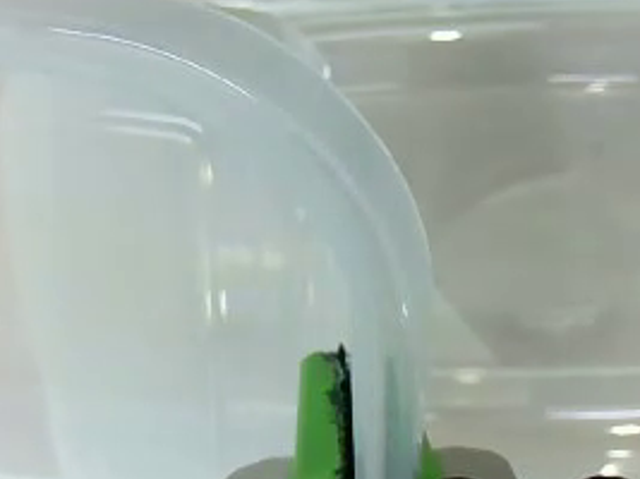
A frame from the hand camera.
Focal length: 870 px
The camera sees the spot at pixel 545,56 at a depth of 29.5 centimetres.
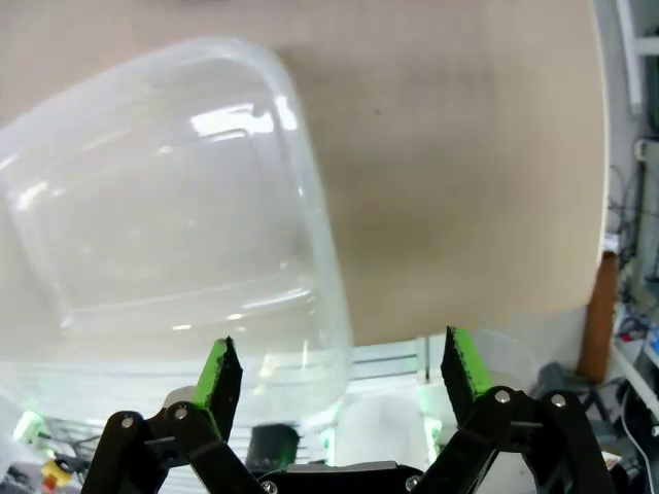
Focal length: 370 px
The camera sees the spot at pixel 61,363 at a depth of 34.0 centimetres.
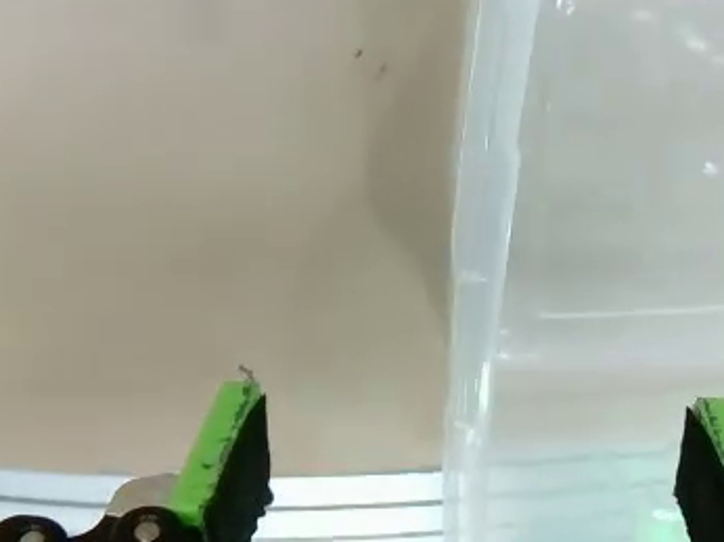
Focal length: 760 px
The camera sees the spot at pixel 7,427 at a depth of 26.3 centimetres.
